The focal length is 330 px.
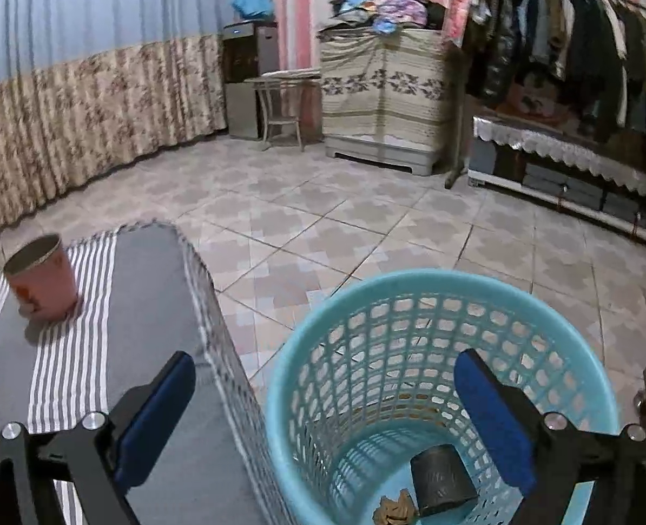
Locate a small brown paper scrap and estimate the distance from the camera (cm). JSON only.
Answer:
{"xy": [395, 513], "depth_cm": 26.8}

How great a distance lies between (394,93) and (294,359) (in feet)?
5.967

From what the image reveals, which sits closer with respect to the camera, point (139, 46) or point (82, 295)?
point (82, 295)

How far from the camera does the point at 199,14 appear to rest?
207.4 cm

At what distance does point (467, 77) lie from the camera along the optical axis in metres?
1.633

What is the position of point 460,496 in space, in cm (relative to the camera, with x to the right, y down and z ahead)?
(14.5, 24.8, 26.7)

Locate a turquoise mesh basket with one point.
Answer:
[436,313]

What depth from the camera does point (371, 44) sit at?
1.561m

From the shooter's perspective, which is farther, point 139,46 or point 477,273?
point 139,46

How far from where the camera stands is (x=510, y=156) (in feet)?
5.140

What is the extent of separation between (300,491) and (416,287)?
0.194 m

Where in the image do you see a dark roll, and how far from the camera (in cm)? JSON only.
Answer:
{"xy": [441, 480], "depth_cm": 28.1}

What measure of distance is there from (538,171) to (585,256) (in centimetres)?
57.5

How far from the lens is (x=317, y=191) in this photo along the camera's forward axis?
1.660m

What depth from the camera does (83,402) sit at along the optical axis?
0.185 m

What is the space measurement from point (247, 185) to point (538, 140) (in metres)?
1.609

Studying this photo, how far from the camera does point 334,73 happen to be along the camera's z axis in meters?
1.792

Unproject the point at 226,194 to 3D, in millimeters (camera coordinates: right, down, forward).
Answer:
(-507, -355, 1676)

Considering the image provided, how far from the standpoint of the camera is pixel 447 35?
4.271 ft

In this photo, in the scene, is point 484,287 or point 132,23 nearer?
point 484,287
